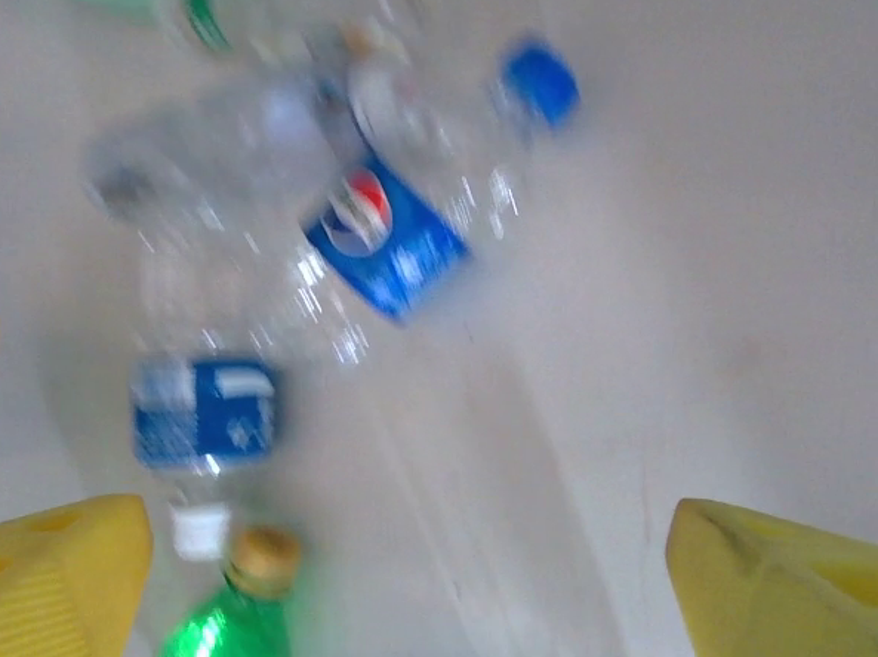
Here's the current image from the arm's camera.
Prompt: How far laterally do the gripper fingers have to travel to be aligned with the green bottle @ (234, 635)? Roughly is fine. Tell me briefly.
Response: Should be 76 millimeters left.

Prompt: Where does the blue cap sit laterally compared with the fingertips? Roughly is fine. Tell me briefly.
Response: Should be 47 millimeters right.

Prompt: how far ahead along the gripper direction is the blue cap
Roughly is fine. Tell me briefly.
Response: Around 159 millimeters to go.

Prompt: Tell me the along-axis distance from the gripper's tips to the green bottle @ (234, 635). Roughly is fine. Tell me briefly.
Response: About 96 millimeters along the axis.

